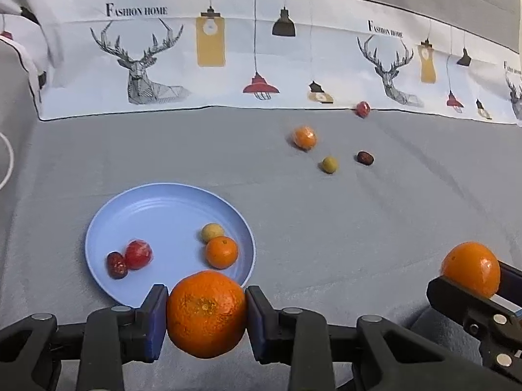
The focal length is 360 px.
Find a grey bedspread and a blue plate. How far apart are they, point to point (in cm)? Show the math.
Grey bedspread: pixel (390, 222), depth: about 51.2 cm
Blue plate: pixel (141, 205), depth: about 47.1 cm
Gap across the image: about 37.0 cm
Depth gap = 51.2 - 47.1 = 4.1 cm
Distance = sqrt(gap across the image^2 + depth gap^2) = sqrt(37.0^2 + 4.1^2) = 37.2 cm
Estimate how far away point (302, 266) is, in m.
0.443
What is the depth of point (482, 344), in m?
0.117
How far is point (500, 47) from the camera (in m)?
0.828
